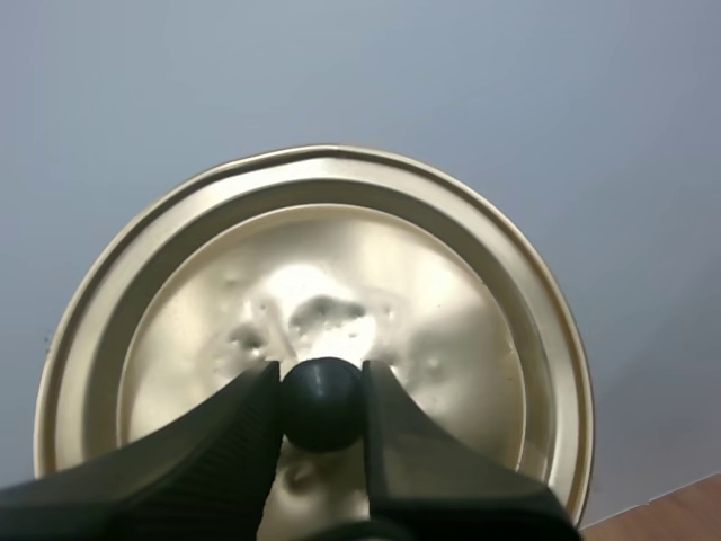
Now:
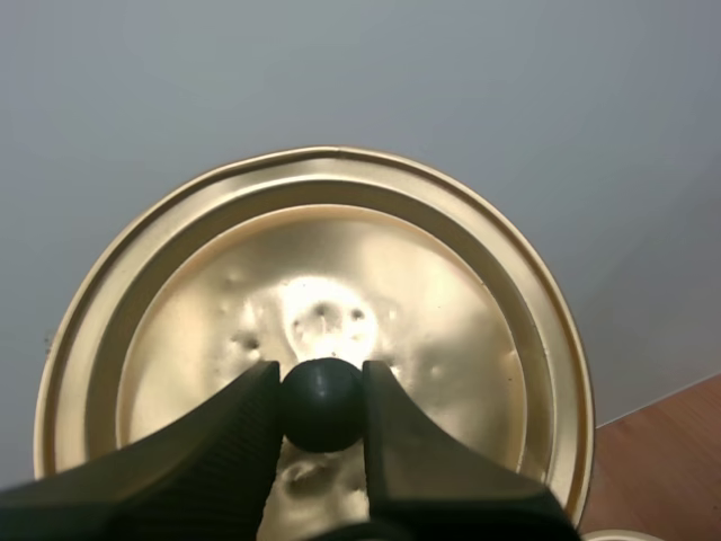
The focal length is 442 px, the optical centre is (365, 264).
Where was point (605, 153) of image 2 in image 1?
[623, 233]
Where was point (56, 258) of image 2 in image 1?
hidden
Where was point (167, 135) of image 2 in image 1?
hidden
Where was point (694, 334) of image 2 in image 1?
out of view
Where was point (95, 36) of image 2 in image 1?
[201, 159]
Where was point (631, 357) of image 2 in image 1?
[676, 426]
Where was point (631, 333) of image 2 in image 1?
[672, 400]
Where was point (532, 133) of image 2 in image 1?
[553, 218]
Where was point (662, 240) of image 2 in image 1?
[692, 310]
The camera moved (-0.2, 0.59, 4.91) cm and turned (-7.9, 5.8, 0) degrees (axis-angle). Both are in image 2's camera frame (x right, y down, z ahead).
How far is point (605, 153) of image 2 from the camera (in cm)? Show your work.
Same point in image 1: (623, 233)
Lens distortion: small
Corrected for the turn = (623, 233) rotated by (7.9, -5.8, 0) degrees = (570, 174)
Disparity in x = 570 - 605 = -35 px
Pixels from centre = 570 - 365 = 205 px
Depth = (focal length * move right - pixels from centre * move ahead) / disparity = (442 * (-0.2) - 205 * 4.91) / (-35) = (-88.4 - 1006.55) / (-35) = -1094.95 / (-35) = 31.3 cm
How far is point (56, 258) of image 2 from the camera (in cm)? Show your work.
Same point in image 1: hidden, so can't triangulate
Estimated depth: about 27.8 cm
